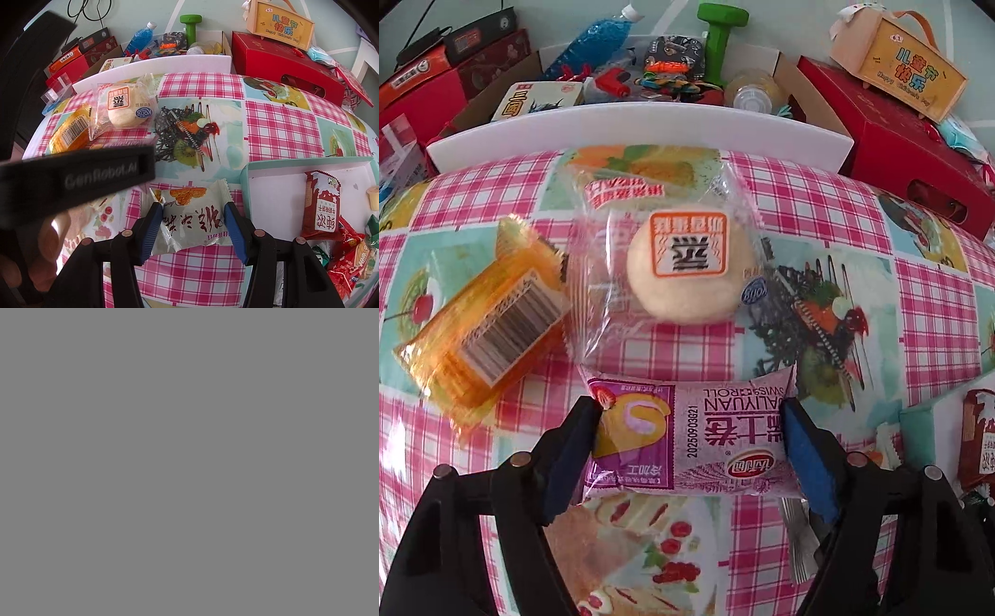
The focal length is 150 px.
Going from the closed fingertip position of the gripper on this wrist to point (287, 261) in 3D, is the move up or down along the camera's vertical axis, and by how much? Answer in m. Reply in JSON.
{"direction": "down", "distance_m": 0.018}

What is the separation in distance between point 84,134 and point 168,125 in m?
0.119

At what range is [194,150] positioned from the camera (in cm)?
16.5

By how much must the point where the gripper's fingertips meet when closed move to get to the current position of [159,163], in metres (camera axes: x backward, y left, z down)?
(-0.032, 0.038, -0.041)

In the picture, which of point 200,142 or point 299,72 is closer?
point 200,142

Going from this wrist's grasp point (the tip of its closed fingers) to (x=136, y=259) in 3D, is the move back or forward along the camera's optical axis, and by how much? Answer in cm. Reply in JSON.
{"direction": "back", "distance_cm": 6.9}

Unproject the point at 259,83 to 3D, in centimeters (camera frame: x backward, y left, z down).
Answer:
(-19.2, -11.0, -13.7)

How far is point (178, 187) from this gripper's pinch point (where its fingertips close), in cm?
2.8

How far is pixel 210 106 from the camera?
0.181 metres

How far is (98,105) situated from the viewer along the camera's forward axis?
142 mm

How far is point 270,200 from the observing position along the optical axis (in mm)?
131

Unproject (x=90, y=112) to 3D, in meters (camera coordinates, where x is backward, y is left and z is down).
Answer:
(-0.146, 0.132, -0.072)

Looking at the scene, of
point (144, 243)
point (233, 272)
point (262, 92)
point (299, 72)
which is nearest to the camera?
point (144, 243)

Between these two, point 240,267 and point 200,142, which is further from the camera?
point 200,142

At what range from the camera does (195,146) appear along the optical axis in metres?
0.166

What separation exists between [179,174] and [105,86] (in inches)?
5.79

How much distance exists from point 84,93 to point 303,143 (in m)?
0.430

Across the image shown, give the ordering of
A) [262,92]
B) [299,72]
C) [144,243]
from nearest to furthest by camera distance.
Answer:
1. [144,243]
2. [262,92]
3. [299,72]

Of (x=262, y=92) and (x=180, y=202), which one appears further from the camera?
(x=262, y=92)

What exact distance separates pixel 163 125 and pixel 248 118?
0.361ft

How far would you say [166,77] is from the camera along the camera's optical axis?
0.213 m

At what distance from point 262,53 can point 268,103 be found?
0.164 meters

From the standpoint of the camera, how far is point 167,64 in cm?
22.7

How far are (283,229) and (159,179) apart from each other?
0.459 ft

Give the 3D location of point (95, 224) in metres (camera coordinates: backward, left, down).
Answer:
(-0.132, 0.112, 0.067)

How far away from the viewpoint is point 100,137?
7.16 inches

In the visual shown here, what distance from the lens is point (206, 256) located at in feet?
0.382
